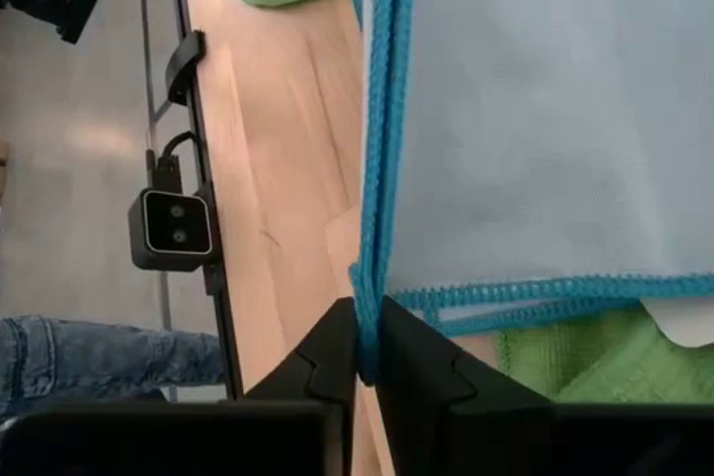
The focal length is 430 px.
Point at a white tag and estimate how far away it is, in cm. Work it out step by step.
Location: (697, 321)
Opposite edges: (690, 299), (692, 347)
Span in the image = sqrt((692 - 690)^2 + (347 - 299)^2) = 48 px
Real span ≈ 1.3 cm
Distance from the camera = focal length * real span / span in the image = 430 * 1.3 / 48 = 11.6 cm
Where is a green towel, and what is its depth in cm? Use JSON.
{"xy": [603, 358], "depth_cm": 12.9}
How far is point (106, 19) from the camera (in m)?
3.162
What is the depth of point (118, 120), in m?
2.770
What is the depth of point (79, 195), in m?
3.112
